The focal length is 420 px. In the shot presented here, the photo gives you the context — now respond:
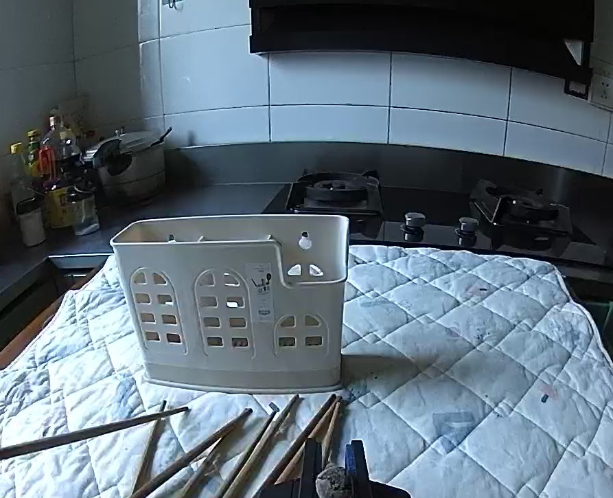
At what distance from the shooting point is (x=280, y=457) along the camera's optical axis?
291mm

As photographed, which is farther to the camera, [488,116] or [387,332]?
[488,116]

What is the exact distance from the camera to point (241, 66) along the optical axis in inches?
44.29

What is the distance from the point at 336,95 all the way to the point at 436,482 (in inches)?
41.15

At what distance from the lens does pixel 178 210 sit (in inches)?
39.69

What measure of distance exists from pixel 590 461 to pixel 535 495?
68 millimetres

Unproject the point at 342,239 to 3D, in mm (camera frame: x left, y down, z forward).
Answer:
(-30, -8, 357)

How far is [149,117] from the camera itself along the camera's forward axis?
1.214 metres

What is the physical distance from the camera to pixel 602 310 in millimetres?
649

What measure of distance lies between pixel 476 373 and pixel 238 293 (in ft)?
0.787

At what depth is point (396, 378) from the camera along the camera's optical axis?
37.6cm

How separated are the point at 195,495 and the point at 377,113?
3.486 feet

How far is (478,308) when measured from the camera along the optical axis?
49.2 centimetres

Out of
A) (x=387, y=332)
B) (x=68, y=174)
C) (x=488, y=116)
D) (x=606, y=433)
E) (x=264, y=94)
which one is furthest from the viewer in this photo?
(x=264, y=94)

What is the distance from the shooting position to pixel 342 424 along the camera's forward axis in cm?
32.2

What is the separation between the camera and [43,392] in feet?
1.190

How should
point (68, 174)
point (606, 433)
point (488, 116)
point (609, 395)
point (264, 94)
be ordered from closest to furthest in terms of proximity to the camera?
point (606, 433) → point (609, 395) → point (68, 174) → point (488, 116) → point (264, 94)

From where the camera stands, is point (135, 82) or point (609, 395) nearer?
point (609, 395)

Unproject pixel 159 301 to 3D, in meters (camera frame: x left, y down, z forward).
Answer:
(0.124, 0.040, 0.340)

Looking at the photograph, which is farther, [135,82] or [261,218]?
[135,82]

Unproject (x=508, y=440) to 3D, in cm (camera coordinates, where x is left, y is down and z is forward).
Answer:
(-16.7, 15.0, 29.1)

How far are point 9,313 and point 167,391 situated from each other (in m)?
0.559

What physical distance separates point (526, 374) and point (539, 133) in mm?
931
